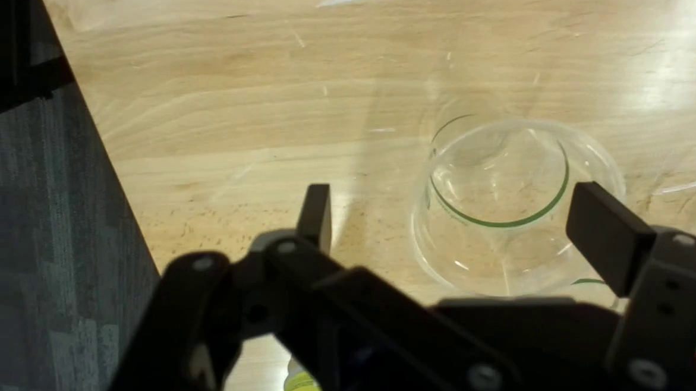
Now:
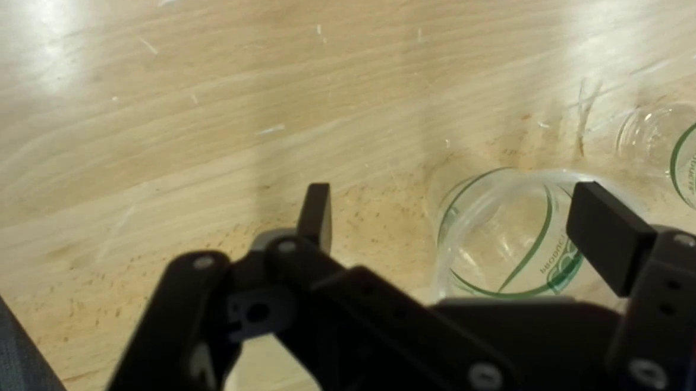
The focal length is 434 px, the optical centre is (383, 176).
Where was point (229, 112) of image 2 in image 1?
[350, 108]
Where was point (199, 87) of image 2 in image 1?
[331, 82]
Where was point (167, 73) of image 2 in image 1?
[307, 65]
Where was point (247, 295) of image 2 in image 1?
on the gripper
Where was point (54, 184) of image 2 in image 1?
[193, 133]
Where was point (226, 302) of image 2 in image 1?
on the gripper
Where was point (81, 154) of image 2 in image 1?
[220, 115]
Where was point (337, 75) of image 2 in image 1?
[453, 97]
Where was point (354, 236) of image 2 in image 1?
[425, 229]
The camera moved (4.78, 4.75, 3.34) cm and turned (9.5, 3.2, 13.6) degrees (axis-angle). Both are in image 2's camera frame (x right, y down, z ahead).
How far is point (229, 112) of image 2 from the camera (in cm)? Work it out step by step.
In image 1: (350, 108)
Lens distortion: small
Without the rotation = (350, 108) rotated by (-9.5, -3.2, -13.6) degrees = (320, 192)
Parallax in x = 320 - 229 = 91 px
Pixels from centre = 320 - 383 = -63 px
Depth = (focal length * move right - pixels from centre * move ahead) / parallax = (434 * 4.78 - (-63) * 3.34) / 91 = (2074.52 - (-210.42)) / 91 = 2284.94 / 91 = 25.1 cm
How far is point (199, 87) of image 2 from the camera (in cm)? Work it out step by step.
In image 1: (331, 82)
Lens distortion: small
Without the rotation = (331, 82) rotated by (-9.5, -3.2, -13.6) degrees = (296, 172)
Parallax in x = 296 - 199 = 97 px
Pixels from centre = 296 - 383 = -87 px
Depth = (focal length * move right - pixels from centre * move ahead) / parallax = (434 * 4.78 - (-87) * 3.34) / 97 = (2074.52 - (-290.58)) / 97 = 2365.1 / 97 = 24.4 cm
